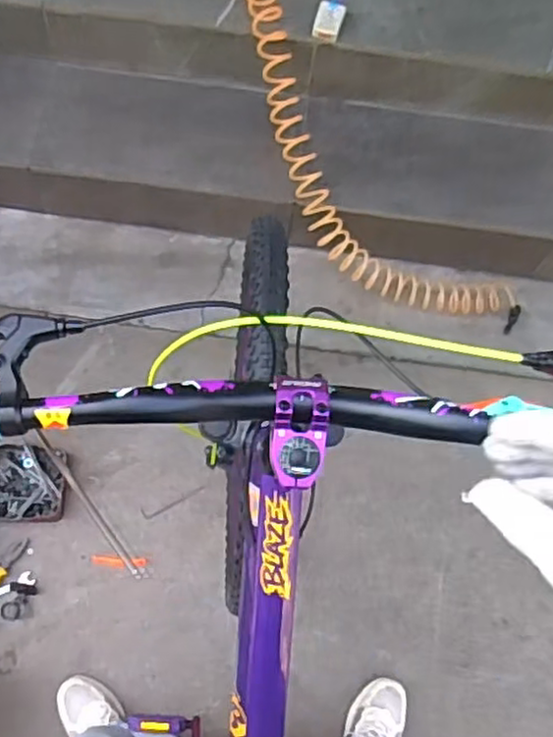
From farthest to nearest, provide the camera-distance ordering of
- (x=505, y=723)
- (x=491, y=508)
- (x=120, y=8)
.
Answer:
(x=120, y=8) > (x=505, y=723) > (x=491, y=508)

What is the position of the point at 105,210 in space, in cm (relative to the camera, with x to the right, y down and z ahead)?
(-39.2, -35.6, 160.2)

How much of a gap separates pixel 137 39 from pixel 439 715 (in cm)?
152.7

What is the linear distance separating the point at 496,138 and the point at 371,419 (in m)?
1.282

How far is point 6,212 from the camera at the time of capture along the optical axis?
164.3 centimetres

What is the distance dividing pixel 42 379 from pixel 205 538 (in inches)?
19.15

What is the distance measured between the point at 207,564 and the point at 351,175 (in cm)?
93.4

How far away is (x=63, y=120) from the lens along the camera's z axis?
1.556 meters

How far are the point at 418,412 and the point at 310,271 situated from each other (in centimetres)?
113.1

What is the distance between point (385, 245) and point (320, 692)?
3.271 ft

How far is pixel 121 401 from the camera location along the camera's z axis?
0.478m

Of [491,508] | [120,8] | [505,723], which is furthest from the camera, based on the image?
[120,8]

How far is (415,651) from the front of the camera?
1368 millimetres

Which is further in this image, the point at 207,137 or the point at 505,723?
the point at 207,137

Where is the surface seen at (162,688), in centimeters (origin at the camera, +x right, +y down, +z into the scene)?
(-21.8, 61.6, 127.4)

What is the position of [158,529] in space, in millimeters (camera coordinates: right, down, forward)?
(-239, 328, 1373)

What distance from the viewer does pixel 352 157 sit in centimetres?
164.4

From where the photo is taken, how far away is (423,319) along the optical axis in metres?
1.635

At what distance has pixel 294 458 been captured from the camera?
0.525m

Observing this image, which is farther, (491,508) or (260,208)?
(260,208)

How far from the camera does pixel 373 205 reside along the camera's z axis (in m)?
1.662

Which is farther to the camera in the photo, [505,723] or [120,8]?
[120,8]

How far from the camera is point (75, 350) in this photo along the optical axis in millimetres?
1491
